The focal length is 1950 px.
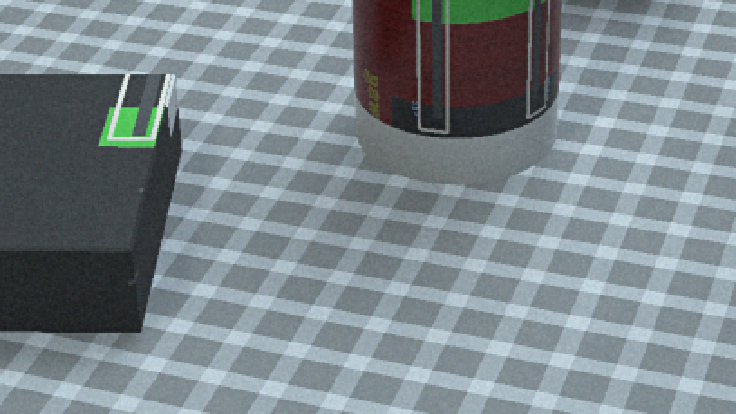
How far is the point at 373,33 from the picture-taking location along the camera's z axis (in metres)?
0.52

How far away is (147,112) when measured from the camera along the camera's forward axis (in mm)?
520

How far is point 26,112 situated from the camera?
0.52 metres

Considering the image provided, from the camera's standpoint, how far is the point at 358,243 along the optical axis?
0.51m

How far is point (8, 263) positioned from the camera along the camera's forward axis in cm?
47.2

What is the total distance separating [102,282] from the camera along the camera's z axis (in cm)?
47.5
